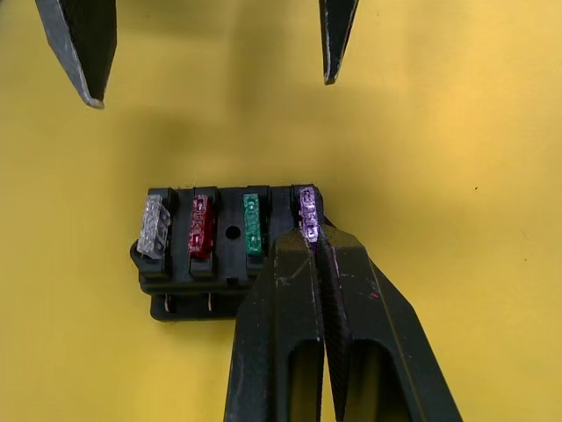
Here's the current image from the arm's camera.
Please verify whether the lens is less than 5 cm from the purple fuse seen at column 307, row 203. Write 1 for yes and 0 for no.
0

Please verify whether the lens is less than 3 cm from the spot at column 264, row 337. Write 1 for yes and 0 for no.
0

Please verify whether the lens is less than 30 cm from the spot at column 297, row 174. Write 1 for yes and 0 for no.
1

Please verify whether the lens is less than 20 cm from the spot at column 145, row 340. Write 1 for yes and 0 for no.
1

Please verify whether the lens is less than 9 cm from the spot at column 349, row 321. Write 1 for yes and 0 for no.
1

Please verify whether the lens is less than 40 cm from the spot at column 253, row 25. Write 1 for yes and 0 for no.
1

